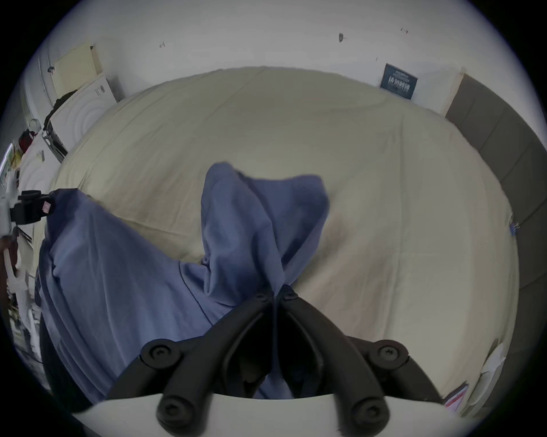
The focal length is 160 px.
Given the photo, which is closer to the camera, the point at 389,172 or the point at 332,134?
the point at 389,172

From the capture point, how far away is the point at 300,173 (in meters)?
0.166

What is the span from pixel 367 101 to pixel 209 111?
36.1 centimetres

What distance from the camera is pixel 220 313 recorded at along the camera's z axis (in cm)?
10.9

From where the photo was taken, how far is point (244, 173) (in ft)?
0.550

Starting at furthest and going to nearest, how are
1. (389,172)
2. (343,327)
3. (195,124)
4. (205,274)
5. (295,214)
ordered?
(195,124), (389,172), (295,214), (205,274), (343,327)

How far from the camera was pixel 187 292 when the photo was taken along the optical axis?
0.117 meters

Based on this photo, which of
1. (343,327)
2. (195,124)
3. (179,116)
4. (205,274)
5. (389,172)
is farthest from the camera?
(179,116)

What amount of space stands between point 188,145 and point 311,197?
190mm

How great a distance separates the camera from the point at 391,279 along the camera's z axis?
4.39 inches

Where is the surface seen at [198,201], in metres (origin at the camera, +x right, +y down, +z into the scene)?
(-0.075, -0.017, 0.154)

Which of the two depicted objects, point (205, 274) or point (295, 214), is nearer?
point (205, 274)

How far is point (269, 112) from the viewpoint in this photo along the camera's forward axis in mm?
235

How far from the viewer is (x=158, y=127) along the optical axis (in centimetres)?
24.6

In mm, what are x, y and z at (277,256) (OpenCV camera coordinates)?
(3, 29, 122)

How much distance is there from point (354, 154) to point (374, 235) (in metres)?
0.109

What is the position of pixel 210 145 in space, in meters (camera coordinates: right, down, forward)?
(-0.086, -0.098, 0.196)

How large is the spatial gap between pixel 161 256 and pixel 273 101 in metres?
0.307

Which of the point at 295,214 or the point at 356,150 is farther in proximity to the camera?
the point at 356,150

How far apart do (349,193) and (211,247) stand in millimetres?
138

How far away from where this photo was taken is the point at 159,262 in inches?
4.98

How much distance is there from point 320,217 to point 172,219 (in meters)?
0.143

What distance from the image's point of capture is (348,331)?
0.096 meters
